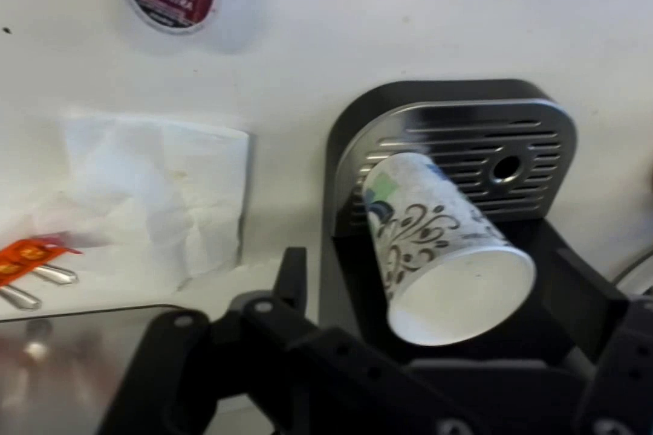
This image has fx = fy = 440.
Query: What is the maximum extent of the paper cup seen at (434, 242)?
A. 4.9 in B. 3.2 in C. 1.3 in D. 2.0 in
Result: A. 4.9 in
